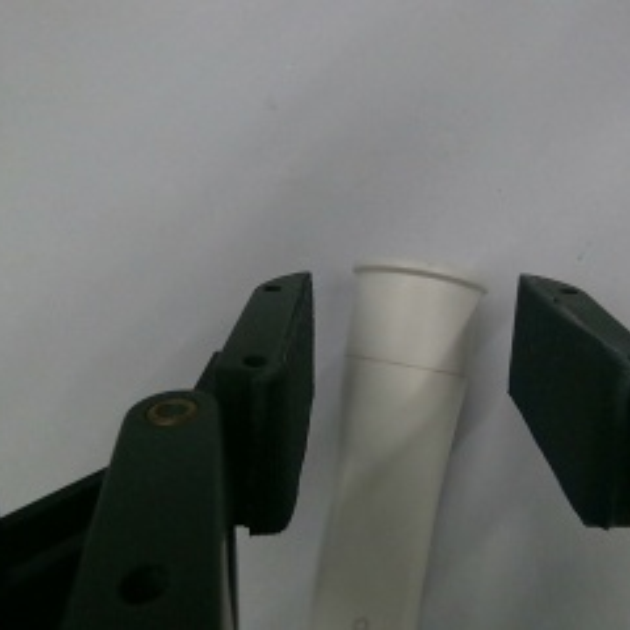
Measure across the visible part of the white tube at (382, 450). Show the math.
Physical span ≈ 1.7 cm
Edges: (342, 445), (446, 459)
Span in pixels = √((446 − 342)² + (459 − 445)²) = 105 px
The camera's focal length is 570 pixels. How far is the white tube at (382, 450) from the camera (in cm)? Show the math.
Distance = focal length × physical span / span in pixels = 570 × 1.7 / 105 = 9.2 cm
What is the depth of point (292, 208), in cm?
13.3
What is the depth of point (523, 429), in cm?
12.2
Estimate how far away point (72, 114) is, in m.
0.141
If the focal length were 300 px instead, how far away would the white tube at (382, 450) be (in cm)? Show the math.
Distance = focal length × physical span / span in pixels = 300 × 1.7 / 105 = 4.9 cm
